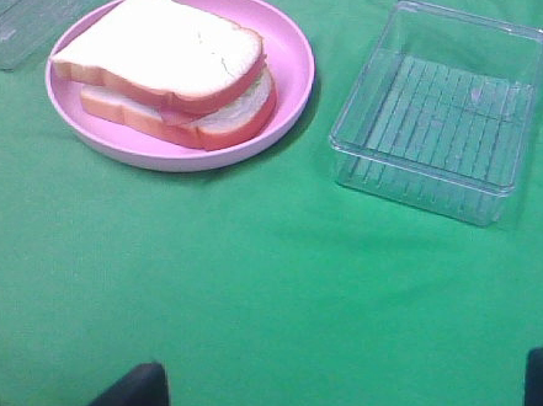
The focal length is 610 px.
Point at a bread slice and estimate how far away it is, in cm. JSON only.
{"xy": [184, 60], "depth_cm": 45.6}
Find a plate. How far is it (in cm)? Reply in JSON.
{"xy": [291, 58], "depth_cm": 52.2}
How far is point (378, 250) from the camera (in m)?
0.427
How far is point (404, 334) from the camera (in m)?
0.391
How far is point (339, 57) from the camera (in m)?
0.551
